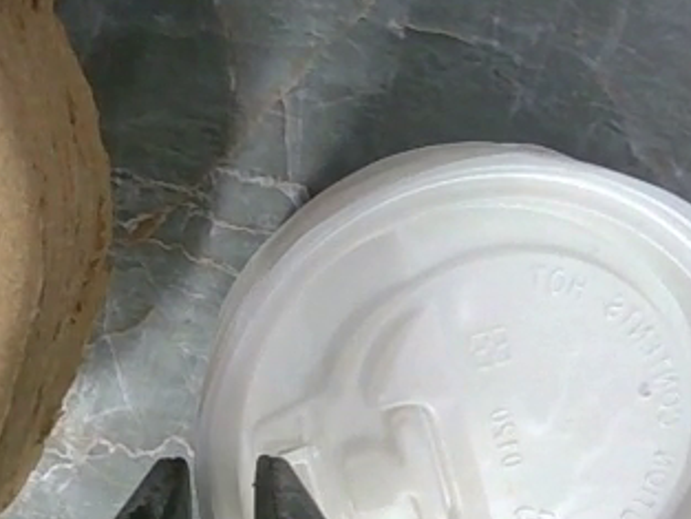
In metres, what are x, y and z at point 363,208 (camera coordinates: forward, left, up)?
(0.146, -0.002, 0.007)

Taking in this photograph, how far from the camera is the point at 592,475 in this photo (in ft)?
0.517

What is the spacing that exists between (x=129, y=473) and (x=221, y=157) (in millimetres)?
70

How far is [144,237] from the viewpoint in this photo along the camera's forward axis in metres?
0.186

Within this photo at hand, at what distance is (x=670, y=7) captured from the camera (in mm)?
179

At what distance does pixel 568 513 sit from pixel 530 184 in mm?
55

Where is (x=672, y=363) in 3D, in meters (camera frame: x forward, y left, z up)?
(0.155, -0.050, -0.017)

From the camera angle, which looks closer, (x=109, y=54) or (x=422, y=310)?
(x=422, y=310)

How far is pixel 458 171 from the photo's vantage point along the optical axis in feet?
0.479

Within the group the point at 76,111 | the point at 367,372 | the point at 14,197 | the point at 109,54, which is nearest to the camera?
the point at 14,197

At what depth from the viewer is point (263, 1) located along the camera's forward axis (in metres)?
0.177

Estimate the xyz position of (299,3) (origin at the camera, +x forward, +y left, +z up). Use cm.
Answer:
(17.7, 0.9, 4.6)

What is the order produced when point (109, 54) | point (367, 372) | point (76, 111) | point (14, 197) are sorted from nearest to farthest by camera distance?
1. point (14, 197)
2. point (76, 111)
3. point (367, 372)
4. point (109, 54)

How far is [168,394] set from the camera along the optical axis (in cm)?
19.4

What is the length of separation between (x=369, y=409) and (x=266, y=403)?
0.017 meters

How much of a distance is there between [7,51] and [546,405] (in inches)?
3.78

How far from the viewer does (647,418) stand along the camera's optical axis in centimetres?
15.6

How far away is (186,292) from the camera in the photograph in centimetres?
18.9

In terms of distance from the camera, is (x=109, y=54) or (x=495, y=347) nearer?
(x=495, y=347)

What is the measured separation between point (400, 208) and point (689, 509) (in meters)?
0.069

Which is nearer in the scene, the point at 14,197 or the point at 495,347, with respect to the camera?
the point at 14,197

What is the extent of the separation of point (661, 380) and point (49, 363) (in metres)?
0.094

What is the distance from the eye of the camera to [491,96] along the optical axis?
0.182 meters
